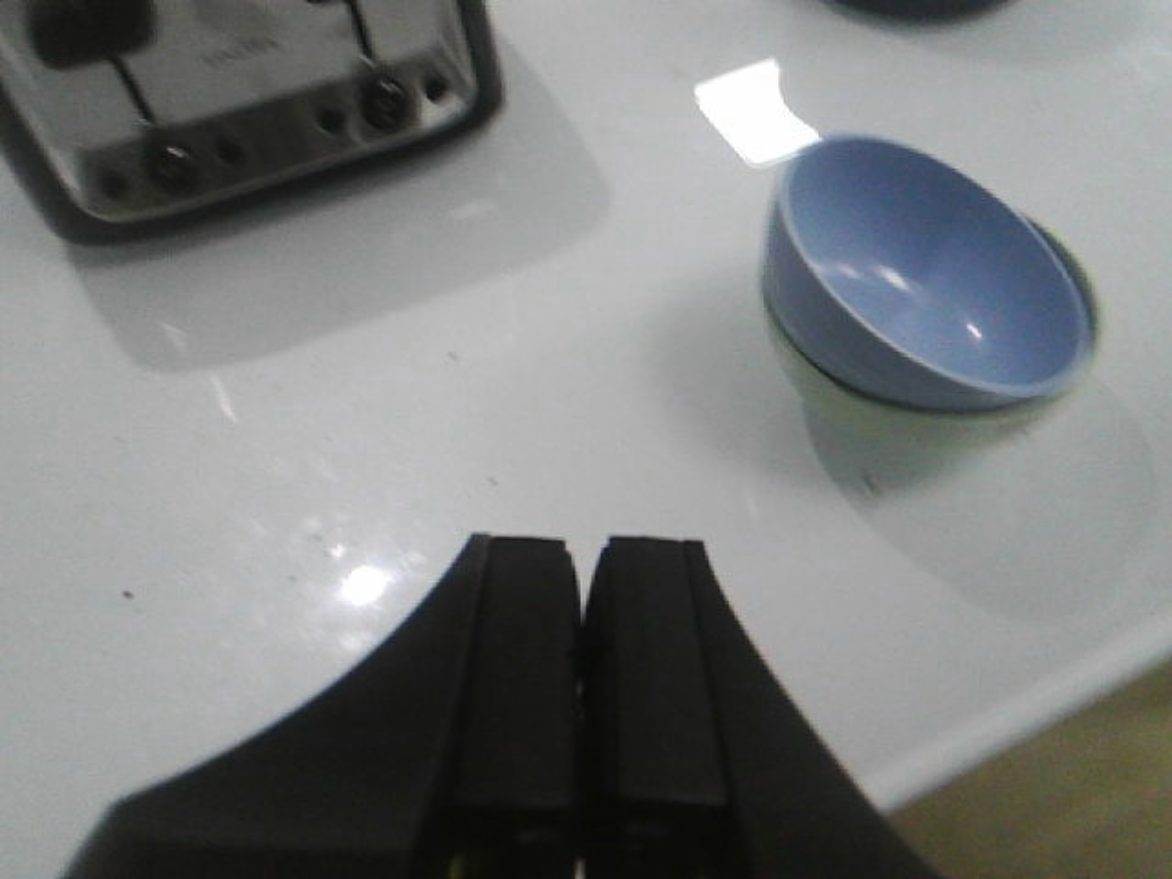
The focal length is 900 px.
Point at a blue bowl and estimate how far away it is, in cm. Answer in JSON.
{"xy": [918, 288], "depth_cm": 41.8}
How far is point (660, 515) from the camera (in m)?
0.380
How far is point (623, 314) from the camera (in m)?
0.454
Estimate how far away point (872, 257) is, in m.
0.417
